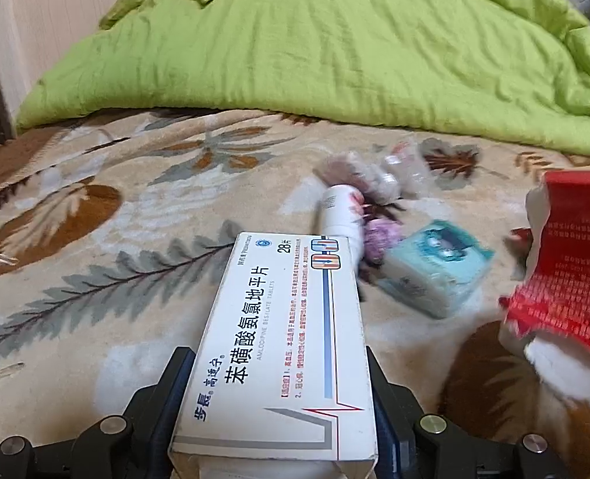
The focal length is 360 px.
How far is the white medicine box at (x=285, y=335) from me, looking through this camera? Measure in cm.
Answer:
about 10.6 centimetres
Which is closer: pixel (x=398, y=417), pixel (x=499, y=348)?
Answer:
pixel (x=398, y=417)
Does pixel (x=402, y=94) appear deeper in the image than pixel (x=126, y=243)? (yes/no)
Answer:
yes
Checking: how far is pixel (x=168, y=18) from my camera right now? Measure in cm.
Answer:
about 43.6 centimetres
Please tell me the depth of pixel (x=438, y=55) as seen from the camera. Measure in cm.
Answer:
about 47.8 centimetres
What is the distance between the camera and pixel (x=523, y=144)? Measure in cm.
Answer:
about 45.0 centimetres
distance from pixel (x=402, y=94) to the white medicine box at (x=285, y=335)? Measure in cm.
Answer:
about 42.6 centimetres
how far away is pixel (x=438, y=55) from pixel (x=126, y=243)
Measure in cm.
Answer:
about 51.4 centimetres
